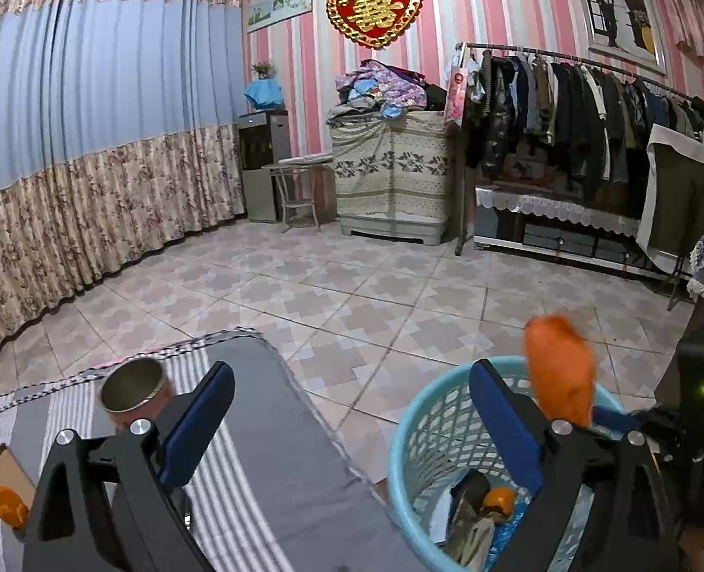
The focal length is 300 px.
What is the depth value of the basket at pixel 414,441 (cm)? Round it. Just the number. 24
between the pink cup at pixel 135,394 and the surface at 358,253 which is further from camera surface at 358,253
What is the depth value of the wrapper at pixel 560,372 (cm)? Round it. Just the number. 21
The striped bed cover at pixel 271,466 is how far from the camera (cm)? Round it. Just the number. 22
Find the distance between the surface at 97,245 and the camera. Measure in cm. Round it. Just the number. 164
